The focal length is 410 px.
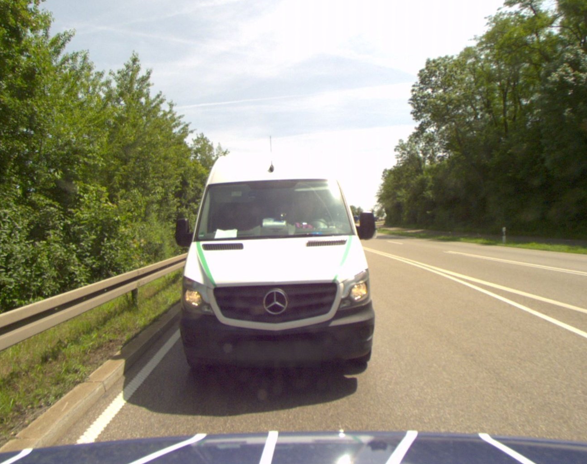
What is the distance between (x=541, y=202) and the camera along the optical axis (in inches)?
1318

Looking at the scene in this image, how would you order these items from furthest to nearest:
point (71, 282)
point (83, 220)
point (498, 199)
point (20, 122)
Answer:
point (498, 199) > point (83, 220) > point (71, 282) > point (20, 122)

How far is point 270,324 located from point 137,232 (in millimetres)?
9312

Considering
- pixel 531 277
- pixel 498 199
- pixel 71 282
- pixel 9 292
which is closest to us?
pixel 9 292

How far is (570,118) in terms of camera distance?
82.9ft

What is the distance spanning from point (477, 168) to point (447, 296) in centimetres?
3861

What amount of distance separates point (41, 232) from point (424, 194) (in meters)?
61.1

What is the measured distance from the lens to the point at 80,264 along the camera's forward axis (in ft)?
30.8

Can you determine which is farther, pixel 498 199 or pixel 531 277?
pixel 498 199

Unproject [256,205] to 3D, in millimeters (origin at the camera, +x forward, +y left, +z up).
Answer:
(5800, 538, 371)

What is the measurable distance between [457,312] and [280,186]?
4.51 metres

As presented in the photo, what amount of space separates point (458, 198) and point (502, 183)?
17673 millimetres

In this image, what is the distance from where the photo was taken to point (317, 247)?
170 inches

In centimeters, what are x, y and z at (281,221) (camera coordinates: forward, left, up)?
(573, 19, 16)

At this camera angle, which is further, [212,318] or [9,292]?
[9,292]

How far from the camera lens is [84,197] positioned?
400 inches

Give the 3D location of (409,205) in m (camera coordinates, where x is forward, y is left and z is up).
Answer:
(77.53, -21.36, 4.92)

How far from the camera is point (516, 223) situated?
36.0 m

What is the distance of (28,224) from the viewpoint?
8.44 m

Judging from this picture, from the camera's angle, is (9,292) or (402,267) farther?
(402,267)

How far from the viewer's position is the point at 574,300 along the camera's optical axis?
8.29 metres

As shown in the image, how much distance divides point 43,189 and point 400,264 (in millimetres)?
11655

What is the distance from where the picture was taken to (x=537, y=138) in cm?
3424
